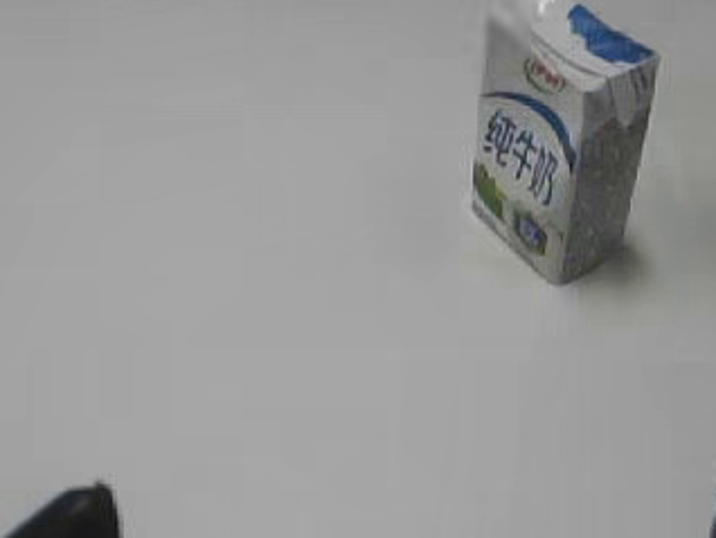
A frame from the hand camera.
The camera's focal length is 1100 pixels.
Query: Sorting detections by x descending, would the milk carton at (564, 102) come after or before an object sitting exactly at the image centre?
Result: before
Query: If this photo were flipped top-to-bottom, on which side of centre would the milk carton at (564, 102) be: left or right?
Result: right
